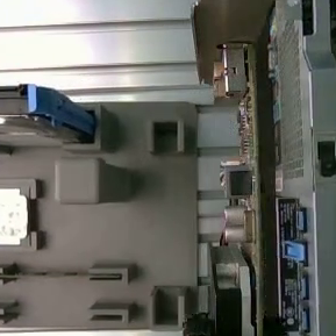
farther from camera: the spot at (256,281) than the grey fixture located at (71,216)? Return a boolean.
false
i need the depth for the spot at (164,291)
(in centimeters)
40.9 centimeters
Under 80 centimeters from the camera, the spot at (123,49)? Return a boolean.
true
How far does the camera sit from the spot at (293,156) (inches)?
12.2 inches
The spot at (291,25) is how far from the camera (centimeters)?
30.1 centimeters
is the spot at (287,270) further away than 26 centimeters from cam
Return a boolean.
true
